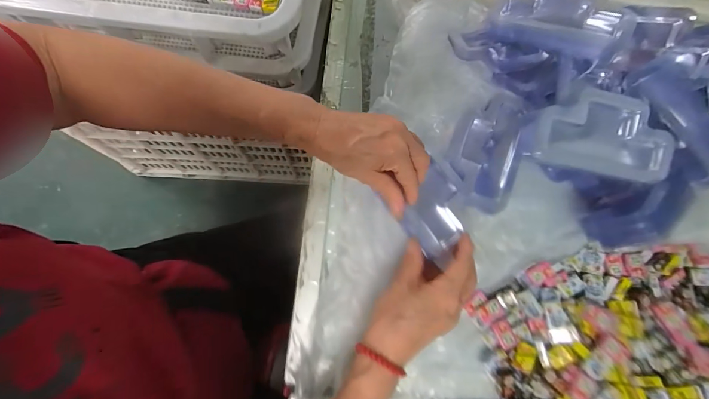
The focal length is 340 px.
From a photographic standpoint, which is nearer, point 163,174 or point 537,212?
point 537,212

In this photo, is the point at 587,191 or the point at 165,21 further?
the point at 587,191

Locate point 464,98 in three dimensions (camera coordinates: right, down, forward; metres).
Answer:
(0.132, -0.122, 0.408)

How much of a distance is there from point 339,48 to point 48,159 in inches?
49.51

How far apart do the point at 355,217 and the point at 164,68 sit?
0.229 m

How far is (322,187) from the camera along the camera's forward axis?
395 mm

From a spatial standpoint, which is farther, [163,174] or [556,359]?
[163,174]

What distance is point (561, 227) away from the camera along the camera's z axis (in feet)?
1.251

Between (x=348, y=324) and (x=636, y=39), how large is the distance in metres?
0.455

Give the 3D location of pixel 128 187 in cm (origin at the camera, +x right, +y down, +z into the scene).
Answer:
(-71.2, -3.7, 106.6)

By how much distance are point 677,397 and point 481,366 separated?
18.2 centimetres

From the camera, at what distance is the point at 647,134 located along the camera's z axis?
332 millimetres

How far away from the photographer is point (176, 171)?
1.064 m

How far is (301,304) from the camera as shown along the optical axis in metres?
0.355

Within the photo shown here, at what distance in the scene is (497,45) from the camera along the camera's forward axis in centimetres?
41.2

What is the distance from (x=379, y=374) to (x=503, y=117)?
1.040 ft

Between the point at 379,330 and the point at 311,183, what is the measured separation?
18.5 centimetres

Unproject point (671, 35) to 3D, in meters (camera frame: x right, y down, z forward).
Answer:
(0.338, -0.175, 0.360)

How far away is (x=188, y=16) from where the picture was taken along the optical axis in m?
0.353

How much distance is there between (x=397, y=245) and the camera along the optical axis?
366mm

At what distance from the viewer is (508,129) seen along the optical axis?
41.0 centimetres
